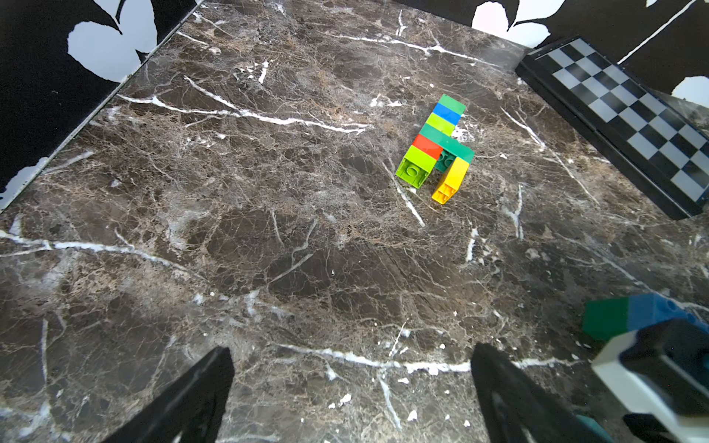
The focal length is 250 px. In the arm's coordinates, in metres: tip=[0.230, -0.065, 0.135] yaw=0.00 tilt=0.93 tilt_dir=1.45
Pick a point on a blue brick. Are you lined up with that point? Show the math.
Blue brick: pixel (441, 111)
Going straight down, the gripper lands at: (324, 349)
Offset right in the image: about 0.127 m
Offset up in the image: about 0.236 m
Image right, in the arm's axes = (cos(yaw), sin(yaw)) = (cos(0.00), sin(0.00)) = (1.000, 0.000)
Image up, in the arm's axes = (-sin(yaw), cos(yaw)) = (0.000, 1.000)
Move = offset right * image right + offset up * image up = 0.127 * (1.000, 0.000) + 0.236 * (0.000, 1.000) = (0.127, 0.236) m
Goal = tip + move = (0.230, -0.065) + (0.127, 0.236) = (0.357, 0.171) m
Length of the move = sqrt(0.127^2 + 0.236^2) = 0.268 m
Lined up (within 0.02 m)? 0.268 >= 0.02, so no
